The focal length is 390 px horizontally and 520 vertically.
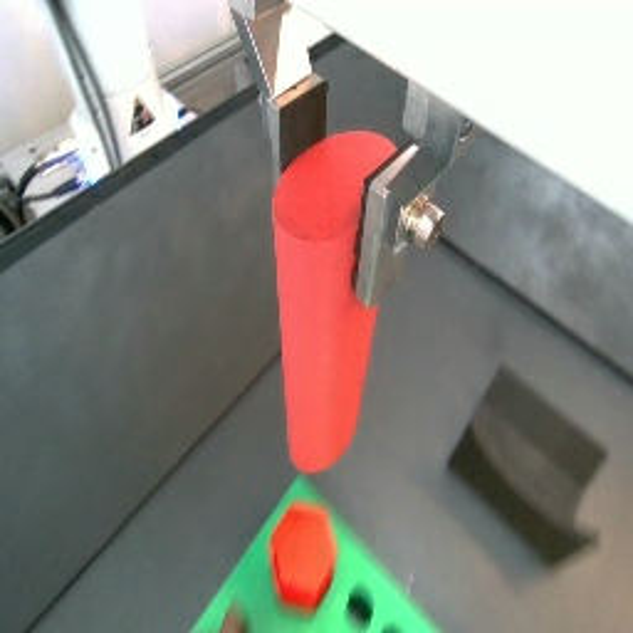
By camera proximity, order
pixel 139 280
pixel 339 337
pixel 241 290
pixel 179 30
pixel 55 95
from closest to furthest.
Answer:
1. pixel 339 337
2. pixel 139 280
3. pixel 241 290
4. pixel 55 95
5. pixel 179 30

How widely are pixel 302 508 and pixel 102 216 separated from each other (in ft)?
0.904

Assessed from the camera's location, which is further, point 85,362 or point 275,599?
point 85,362

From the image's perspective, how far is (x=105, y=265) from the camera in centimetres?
37.0

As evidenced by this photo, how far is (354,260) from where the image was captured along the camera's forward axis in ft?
0.443

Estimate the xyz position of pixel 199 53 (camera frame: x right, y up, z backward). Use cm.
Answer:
(-25.0, 45.4, -87.4)

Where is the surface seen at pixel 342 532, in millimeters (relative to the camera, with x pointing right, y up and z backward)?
(29, -141, -339)

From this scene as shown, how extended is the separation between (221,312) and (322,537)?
22.3cm

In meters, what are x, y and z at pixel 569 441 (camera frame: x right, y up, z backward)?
(0.276, -0.097, -0.406)

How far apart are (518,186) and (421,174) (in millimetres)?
494

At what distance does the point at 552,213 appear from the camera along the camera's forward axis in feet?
1.658

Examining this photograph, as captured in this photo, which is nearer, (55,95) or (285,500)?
(285,500)

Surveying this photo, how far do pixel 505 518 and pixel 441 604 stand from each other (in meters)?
0.093

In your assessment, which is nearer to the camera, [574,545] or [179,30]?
[574,545]

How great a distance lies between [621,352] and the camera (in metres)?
0.470

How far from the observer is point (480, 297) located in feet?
1.744

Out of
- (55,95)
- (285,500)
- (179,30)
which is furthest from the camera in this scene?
(179,30)

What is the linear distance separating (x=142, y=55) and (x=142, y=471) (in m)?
0.390

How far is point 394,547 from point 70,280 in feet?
1.193

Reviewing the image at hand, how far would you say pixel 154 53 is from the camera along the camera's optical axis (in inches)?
33.30

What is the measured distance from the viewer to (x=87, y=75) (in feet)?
1.506

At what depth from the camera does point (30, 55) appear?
71.1 cm

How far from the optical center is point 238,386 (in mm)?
451
